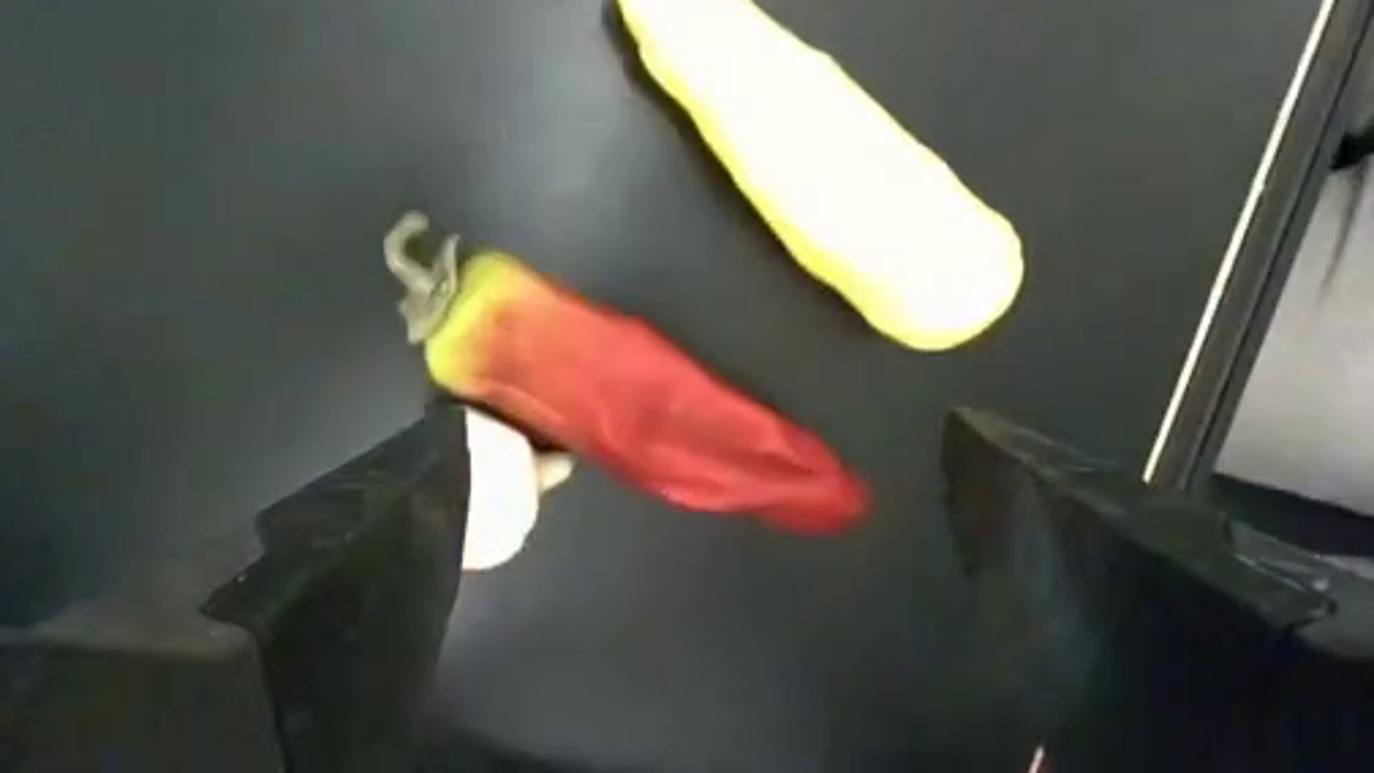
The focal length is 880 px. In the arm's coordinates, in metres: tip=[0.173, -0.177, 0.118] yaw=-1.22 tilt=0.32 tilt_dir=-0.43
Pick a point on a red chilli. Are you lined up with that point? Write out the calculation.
Red chilli: at (638, 406)
Going straight down, the gripper lands at: (584, 325)
Gap right in the image: about 0.013 m
Gap up in the image: about -0.020 m
Image right, in the arm's axes = (cos(yaw), sin(yaw)) = (cos(-1.22), sin(-1.22)) = (0.344, -0.939)
Image up, in the arm's axes = (-sin(yaw), cos(yaw)) = (0.939, 0.344)
Move = gap right * image right + gap up * image up = 0.013 * (0.344, -0.939) + (-0.020) * (0.939, 0.344) = (-0.014, -0.019) m
Target = tip + move = (0.173, -0.177) + (-0.014, -0.019) = (0.159, -0.196) m
Length of the move = sqrt((-0.014)^2 + (-0.019)^2) = 0.024 m
Lined up (within 0.02 m)? 0.024 >= 0.02, so no
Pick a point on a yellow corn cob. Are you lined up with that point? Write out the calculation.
Yellow corn cob: at (820, 151)
Going straight down, the gripper lands at: (584, 325)
Gap right in the image: about 0.057 m
Gap up in the image: about 0.040 m
Image right, in the arm's axes = (cos(yaw), sin(yaw)) = (cos(-1.22), sin(-1.22)) = (0.344, -0.939)
Image up, in the arm's axes = (-sin(yaw), cos(yaw)) = (0.939, 0.344)
Move = gap right * image right + gap up * image up = 0.057 * (0.344, -0.939) + 0.040 * (0.939, 0.344) = (0.057, -0.040) m
Target = tip + move = (0.173, -0.177) + (0.057, -0.040) = (0.230, -0.217) m
Length of the move = sqrt(0.057^2 + (-0.040)^2) = 0.070 m
Lined up (within 0.02 m)? 0.070 >= 0.02, so no
